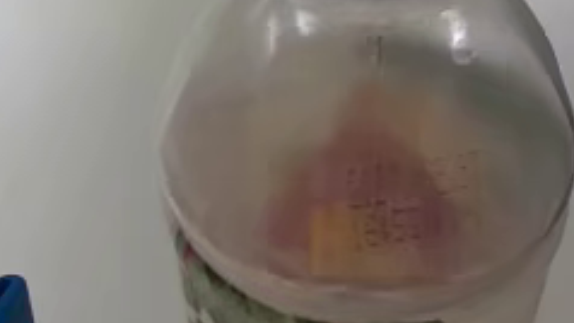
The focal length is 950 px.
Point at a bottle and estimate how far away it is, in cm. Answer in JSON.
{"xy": [367, 189], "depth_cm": 12.7}
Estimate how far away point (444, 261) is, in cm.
13.0
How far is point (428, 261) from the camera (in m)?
0.13
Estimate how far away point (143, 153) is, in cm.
34.7
